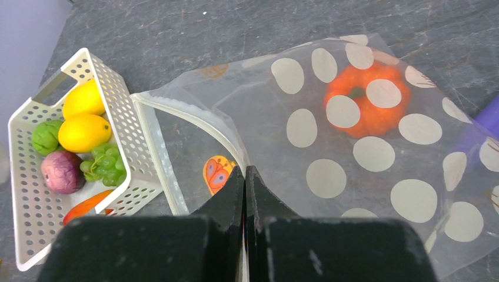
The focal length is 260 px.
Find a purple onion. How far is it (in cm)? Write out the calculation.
Pixel: (63, 174)
Opposite edges: (59, 151), (65, 194)
Apparent span = sqrt((65 - 59)**2 + (194 - 151)**2) = 43 px
True span ~ 7.2 cm
Depth = focal length * true span / apparent span = 260 * 7.2 / 43 = 43.5 cm
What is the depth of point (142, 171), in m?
0.335
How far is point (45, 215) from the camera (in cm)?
39.6
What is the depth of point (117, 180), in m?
0.371
